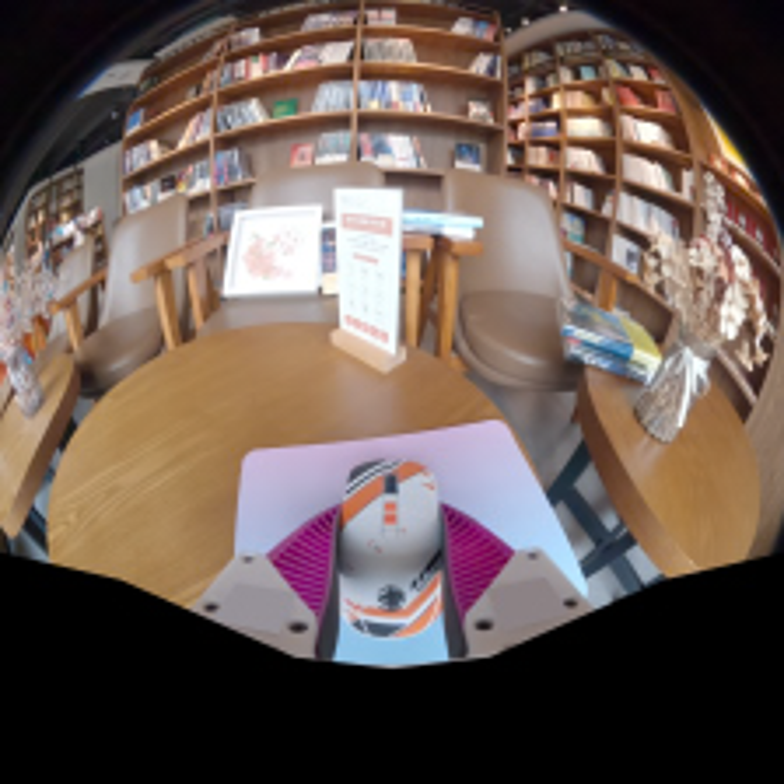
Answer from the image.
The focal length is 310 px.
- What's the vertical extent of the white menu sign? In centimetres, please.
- It stands 20.0 centimetres high.
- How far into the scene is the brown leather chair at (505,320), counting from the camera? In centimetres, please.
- Close to 72.9 centimetres.
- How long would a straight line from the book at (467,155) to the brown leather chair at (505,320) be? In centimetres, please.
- The distance is about 138.1 centimetres.
